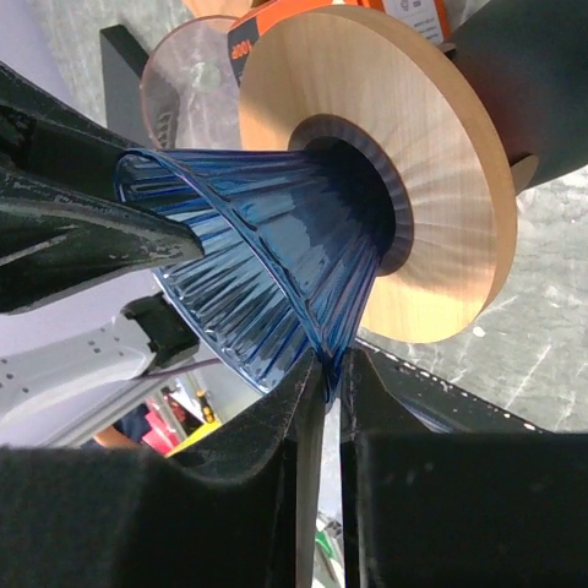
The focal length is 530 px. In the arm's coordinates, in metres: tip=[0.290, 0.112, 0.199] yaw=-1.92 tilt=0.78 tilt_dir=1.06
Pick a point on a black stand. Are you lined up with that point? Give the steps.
Black stand: at (551, 74)
Spot straight below the gripper: (439, 279)
Offset right in the image ≈ -0.020 m (as if seen from straight overhead; perspective puts the point's pixel right of the landing spot)
Offset up in the image ≈ 0.036 m
Image right, in the arm's axes = (cos(yaw), sin(yaw)) = (cos(-1.92), sin(-1.92)) = (-0.342, -0.940)
Image up, in the arm's axes = (-sin(yaw), cos(yaw)) = (0.940, -0.342)
Move = offset right * image right + offset up * image up = -0.020 * (-0.342, -0.940) + 0.036 * (0.940, -0.342) = (0.041, 0.006) m
Goal = tip + move = (0.290, 0.112) + (0.041, 0.006) = (0.331, 0.118) m
Distance to move = sqrt(0.041^2 + 0.006^2) = 0.041 m
Lined up (within 0.02 m)? 0.041 >= 0.02, so no
